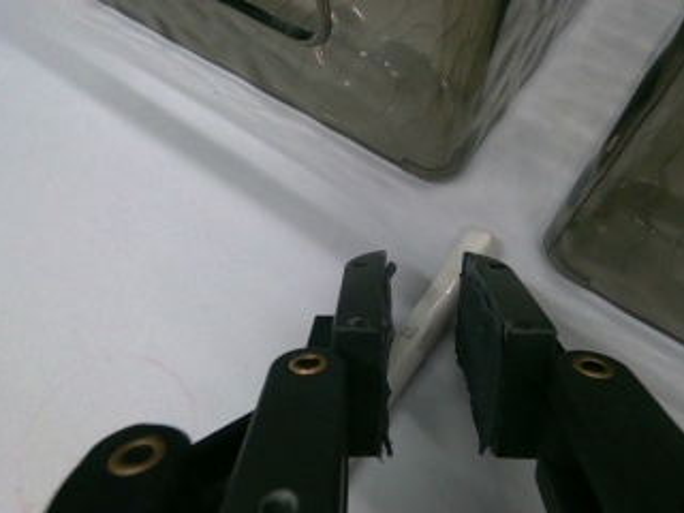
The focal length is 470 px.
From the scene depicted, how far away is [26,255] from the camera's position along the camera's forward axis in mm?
126

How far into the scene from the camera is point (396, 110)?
10.8 centimetres

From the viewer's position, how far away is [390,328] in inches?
3.32

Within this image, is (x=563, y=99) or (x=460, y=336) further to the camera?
(x=563, y=99)

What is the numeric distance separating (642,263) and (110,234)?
12.7 centimetres

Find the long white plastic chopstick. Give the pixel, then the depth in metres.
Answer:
(432, 306), 0.092 metres

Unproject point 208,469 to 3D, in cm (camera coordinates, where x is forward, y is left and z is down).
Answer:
(6.4, 1.8, 2.9)

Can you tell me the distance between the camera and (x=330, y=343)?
78 millimetres

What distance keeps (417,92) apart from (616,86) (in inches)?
2.92

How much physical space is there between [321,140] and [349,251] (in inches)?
1.40

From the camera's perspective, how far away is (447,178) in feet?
0.404

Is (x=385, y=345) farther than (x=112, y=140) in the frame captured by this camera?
No

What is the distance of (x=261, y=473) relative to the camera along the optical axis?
51 mm

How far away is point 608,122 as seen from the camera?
0.127 metres

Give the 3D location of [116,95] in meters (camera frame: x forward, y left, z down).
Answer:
(0.146, 0.068, -0.049)

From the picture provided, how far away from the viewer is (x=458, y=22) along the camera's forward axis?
0.268 feet

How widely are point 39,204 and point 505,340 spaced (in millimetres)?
128

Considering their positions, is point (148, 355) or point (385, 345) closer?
point (385, 345)
